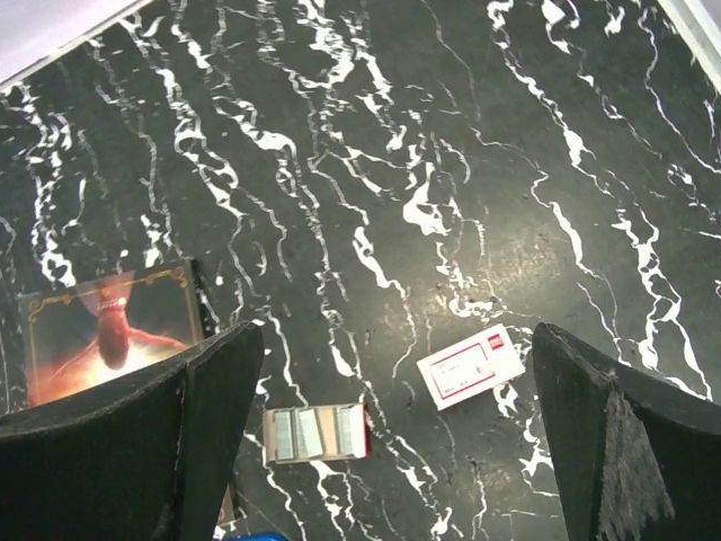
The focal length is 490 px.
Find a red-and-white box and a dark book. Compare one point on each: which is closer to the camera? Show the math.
Red-and-white box: at (477, 363), depth ≈ 35.2 cm
Dark book: at (115, 324), depth ≈ 39.1 cm
Compare the depths: 35.2 < 39.1
Answer: red-and-white box
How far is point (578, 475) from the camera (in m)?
0.105
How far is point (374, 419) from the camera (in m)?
0.369
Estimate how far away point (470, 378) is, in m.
0.352
